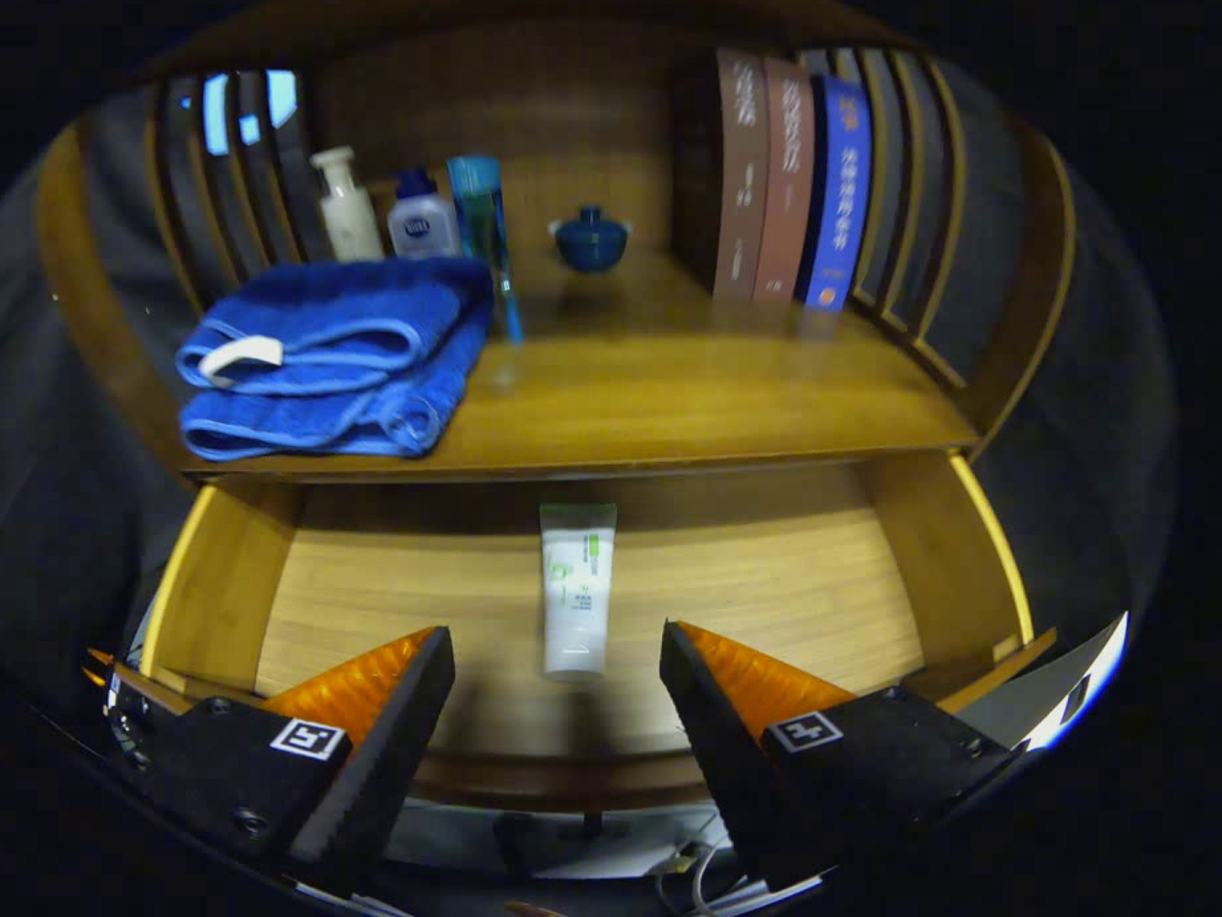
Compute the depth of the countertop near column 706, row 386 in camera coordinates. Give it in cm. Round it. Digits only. 23
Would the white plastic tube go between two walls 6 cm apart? Yes
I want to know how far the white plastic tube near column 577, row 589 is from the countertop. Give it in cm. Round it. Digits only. 16
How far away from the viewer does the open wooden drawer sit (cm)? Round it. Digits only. 25
